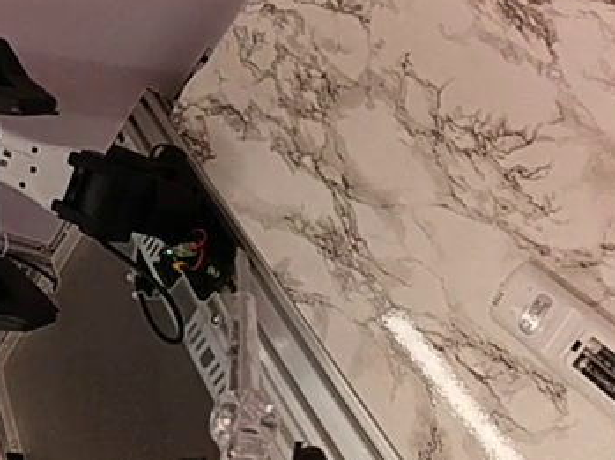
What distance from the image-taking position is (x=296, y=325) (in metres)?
0.518

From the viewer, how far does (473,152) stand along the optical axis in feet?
1.467

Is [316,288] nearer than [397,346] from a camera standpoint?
No

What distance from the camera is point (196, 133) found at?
67.3cm

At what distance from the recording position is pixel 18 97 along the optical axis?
0.161 meters

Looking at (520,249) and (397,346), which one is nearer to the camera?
(520,249)

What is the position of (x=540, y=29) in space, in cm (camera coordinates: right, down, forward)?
(18.2, -14.9, 42.7)

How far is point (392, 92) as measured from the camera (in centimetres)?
50.9

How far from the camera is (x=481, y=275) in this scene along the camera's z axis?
0.423 meters

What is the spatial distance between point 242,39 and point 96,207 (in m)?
0.265

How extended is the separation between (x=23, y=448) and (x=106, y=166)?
50.4 cm

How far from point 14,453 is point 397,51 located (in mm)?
729

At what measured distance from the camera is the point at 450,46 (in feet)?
1.573

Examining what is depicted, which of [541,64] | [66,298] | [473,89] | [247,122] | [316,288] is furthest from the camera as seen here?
[66,298]

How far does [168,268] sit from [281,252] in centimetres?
15.4

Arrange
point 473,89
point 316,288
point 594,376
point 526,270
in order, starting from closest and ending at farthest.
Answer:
point 594,376
point 526,270
point 473,89
point 316,288

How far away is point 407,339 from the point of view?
0.448m

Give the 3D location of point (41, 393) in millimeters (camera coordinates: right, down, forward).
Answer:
(-363, 236, 771)

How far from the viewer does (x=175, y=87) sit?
2.566 ft

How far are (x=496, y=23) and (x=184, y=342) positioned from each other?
0.420 metres

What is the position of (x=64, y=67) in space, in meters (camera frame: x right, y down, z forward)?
(-0.299, -0.199, 0.689)

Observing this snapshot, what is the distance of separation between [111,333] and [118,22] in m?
0.376

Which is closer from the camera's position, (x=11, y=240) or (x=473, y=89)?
(x=473, y=89)
